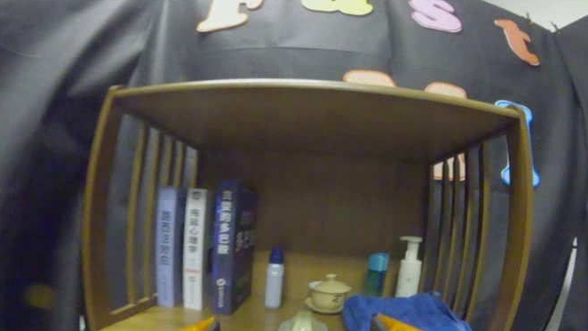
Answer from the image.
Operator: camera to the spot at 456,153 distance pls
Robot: 503mm
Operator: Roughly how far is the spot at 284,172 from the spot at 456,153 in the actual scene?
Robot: 368mm
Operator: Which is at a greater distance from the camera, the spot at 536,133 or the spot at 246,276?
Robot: the spot at 536,133
